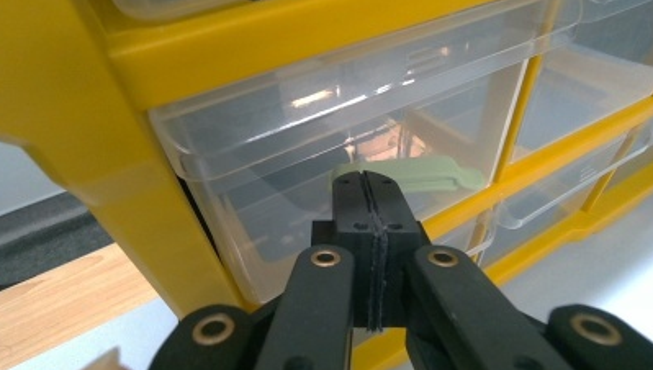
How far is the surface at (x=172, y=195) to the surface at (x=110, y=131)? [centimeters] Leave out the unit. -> 2.0
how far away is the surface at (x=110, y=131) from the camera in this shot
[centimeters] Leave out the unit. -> 6.0
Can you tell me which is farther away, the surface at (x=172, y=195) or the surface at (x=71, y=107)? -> surface at (x=172, y=195)
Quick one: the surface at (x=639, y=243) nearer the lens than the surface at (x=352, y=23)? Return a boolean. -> False
